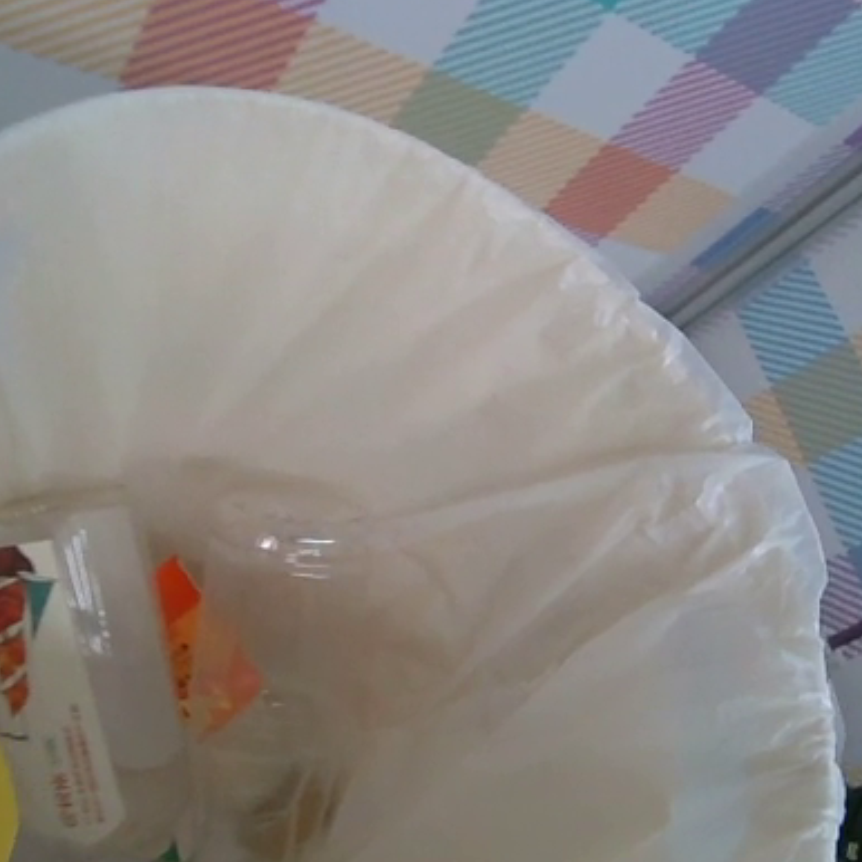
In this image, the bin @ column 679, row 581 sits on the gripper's right.
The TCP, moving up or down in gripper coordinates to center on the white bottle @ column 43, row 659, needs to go 5 inches down.
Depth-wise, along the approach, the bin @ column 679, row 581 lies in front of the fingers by 7 inches.
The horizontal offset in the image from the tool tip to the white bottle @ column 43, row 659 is 6 inches to the left.
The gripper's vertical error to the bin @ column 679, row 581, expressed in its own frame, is 4 inches down.
